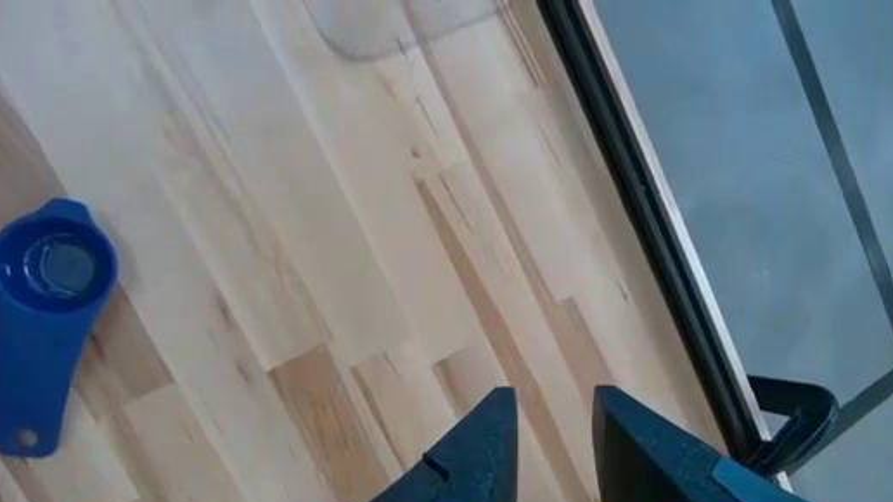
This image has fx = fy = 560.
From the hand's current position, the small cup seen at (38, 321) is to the left.
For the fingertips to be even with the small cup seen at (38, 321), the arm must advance 6.5 in.
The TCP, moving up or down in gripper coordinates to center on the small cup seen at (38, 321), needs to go 1.8 in down.
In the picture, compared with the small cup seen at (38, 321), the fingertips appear lower.
